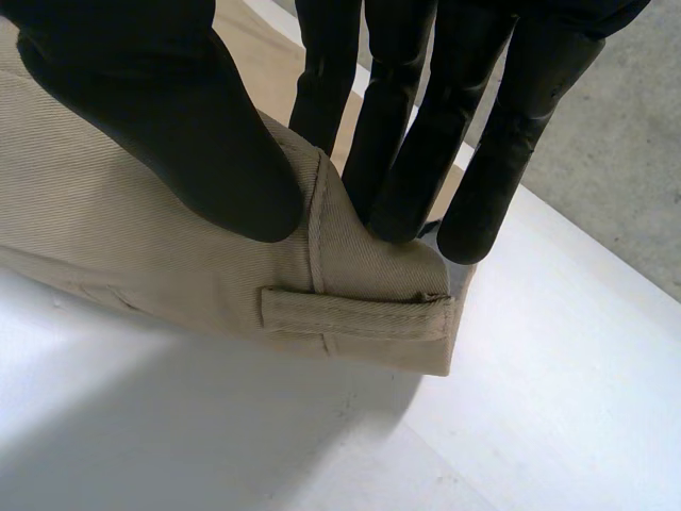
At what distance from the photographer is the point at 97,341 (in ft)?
0.477

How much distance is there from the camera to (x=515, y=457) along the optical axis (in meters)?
0.197

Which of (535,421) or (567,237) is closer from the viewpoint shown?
(535,421)

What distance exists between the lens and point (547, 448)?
212 millimetres

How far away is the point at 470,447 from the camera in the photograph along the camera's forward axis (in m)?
0.188

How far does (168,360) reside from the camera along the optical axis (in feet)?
0.498

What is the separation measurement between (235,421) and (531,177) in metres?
0.607

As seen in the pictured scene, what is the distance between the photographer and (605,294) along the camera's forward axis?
43.5 cm

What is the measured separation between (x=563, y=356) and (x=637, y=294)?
296 millimetres

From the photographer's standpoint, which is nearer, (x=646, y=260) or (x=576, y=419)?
(x=576, y=419)

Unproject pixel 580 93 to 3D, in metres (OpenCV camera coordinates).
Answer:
(0.332, -0.216, 0.566)

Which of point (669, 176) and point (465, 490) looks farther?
point (669, 176)

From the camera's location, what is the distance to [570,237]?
54.2cm

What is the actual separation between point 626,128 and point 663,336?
0.938 ft

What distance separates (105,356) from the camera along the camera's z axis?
5.62 inches

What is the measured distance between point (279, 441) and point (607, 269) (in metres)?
0.510

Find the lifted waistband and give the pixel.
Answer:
(161,245)

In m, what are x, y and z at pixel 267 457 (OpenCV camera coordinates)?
(-0.024, 0.070, 0.143)
